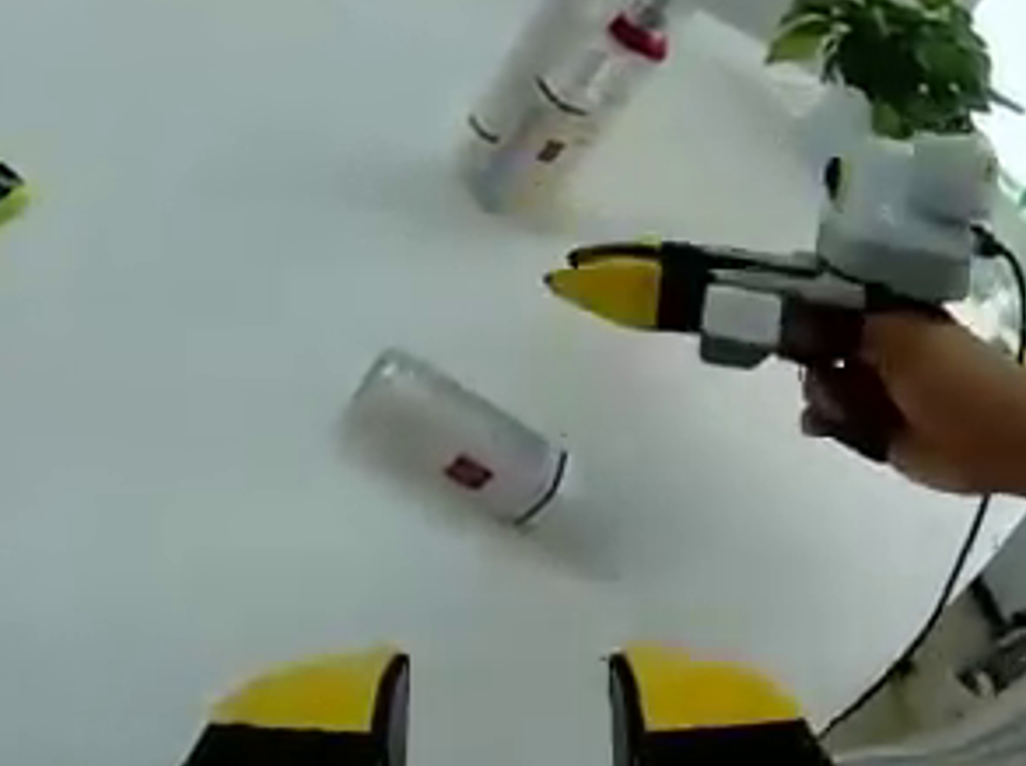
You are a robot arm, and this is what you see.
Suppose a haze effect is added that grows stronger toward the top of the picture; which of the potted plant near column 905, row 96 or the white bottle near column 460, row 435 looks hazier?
the potted plant
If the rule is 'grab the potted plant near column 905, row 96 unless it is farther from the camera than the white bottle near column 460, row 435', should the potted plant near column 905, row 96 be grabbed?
no
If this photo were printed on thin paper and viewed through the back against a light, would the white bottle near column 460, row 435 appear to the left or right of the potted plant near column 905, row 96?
right
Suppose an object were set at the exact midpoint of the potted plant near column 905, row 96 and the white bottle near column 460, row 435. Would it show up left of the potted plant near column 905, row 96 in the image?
yes
